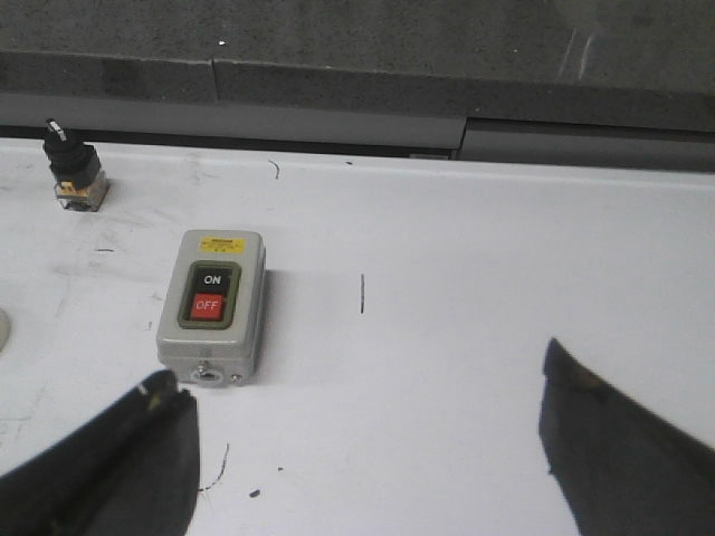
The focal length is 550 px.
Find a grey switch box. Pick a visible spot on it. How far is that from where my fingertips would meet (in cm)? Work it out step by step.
Where the fingertips would meet: at (368, 405), depth ≈ 11.7 cm
Grey switch box: at (209, 326), depth ≈ 33.7 cm
Forward = object depth − fingertip depth = 33.7 − 11.7 = 22.0 cm
Right of the fingertips ≈ -9.1 cm
Down from the fingertips ≈ 1.2 cm
Total distance = √(forward² + right² + down²) = √(22.0² + (-9.1)² + 1.2²) = 23.8 cm
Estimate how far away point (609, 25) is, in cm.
53.8
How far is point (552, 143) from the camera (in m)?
0.525
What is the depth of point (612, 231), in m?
0.485
